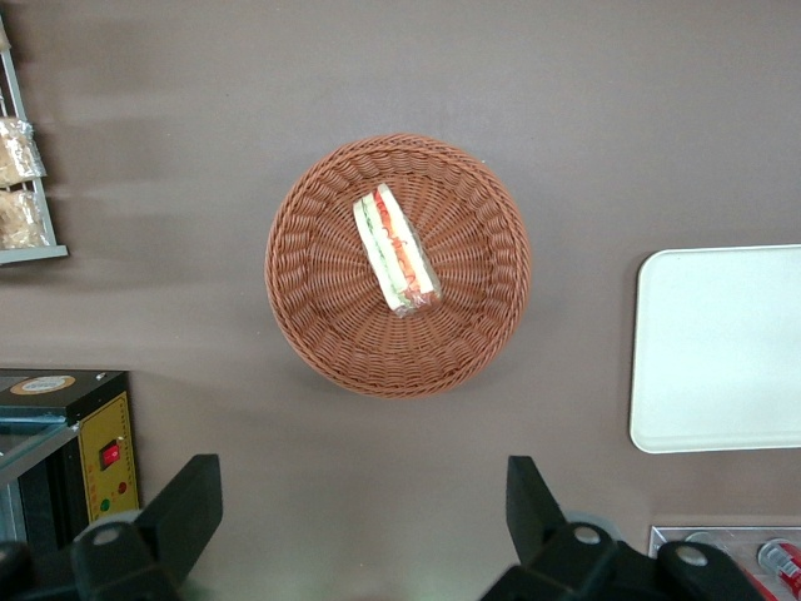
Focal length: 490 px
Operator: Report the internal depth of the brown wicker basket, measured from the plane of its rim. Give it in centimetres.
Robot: Approx. 4.5 cm.
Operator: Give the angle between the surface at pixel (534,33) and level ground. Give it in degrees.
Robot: Approx. 0°.
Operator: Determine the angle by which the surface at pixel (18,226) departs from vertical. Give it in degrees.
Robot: Approx. 80°.
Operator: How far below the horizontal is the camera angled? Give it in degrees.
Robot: Approx. 79°.
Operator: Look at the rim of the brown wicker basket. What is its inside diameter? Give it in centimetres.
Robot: Approx. 27.5 cm.
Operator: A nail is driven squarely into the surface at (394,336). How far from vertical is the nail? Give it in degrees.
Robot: Approx. 4°.
